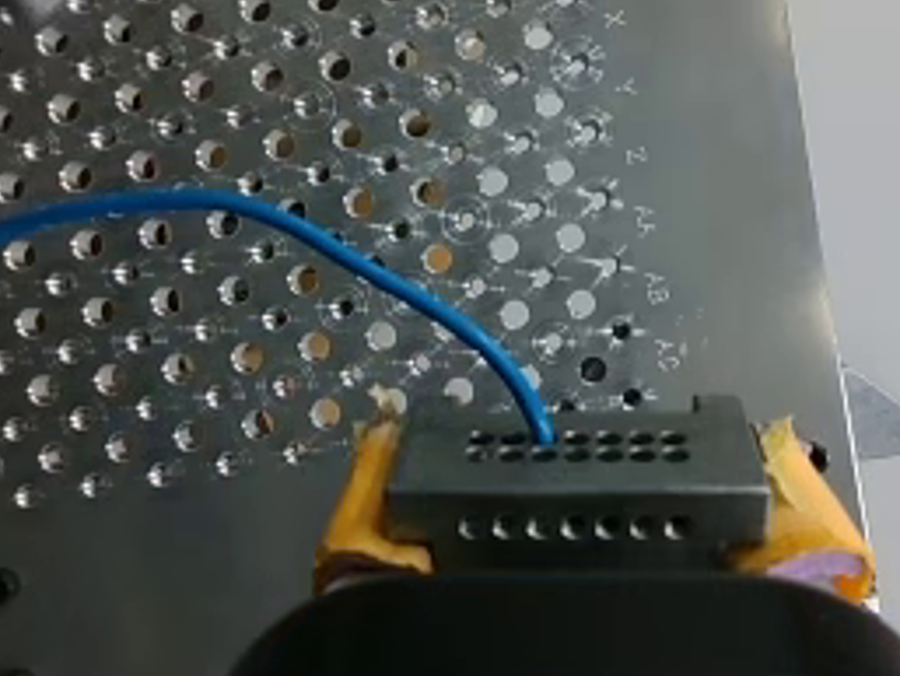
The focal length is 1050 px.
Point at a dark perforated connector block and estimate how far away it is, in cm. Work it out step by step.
Location: (642, 495)
Edges: (389, 499), (763, 479)
Span in the image = √((763 − 389)² + (499 − 479)²) = 375 px
Real span ≈ 3.9 cm
Distance = focal length × real span / span in the image = 1050 × 3.9 / 375 = 10.9 cm
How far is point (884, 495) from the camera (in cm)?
33.0
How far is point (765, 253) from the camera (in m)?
0.310
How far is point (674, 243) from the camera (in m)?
0.310
